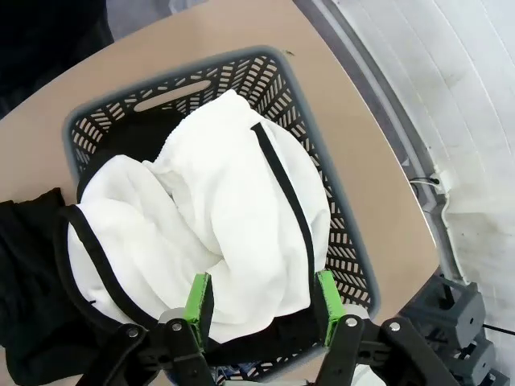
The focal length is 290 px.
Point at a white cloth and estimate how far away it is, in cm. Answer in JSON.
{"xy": [206, 208], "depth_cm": 21.0}
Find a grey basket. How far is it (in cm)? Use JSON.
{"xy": [256, 71], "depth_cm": 29.4}
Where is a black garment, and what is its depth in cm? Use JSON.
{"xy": [51, 345], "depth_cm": 26.3}
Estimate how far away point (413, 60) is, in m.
1.220
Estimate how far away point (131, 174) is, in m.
0.182
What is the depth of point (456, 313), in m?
1.126
